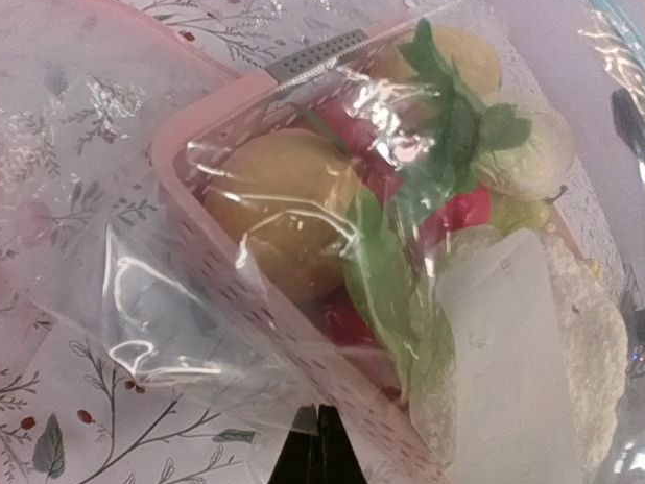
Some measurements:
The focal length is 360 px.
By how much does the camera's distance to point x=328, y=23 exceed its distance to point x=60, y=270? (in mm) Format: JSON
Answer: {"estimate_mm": 158}
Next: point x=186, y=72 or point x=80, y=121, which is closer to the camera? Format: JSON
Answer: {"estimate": "point x=80, y=121"}
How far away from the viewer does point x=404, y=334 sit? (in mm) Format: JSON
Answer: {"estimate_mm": 120}
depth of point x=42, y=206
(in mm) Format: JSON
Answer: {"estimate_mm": 146}
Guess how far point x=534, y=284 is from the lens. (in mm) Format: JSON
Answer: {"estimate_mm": 103}
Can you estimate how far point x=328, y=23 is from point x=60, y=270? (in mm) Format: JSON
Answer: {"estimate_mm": 307}
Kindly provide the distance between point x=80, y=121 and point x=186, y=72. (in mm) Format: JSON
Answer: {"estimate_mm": 78}
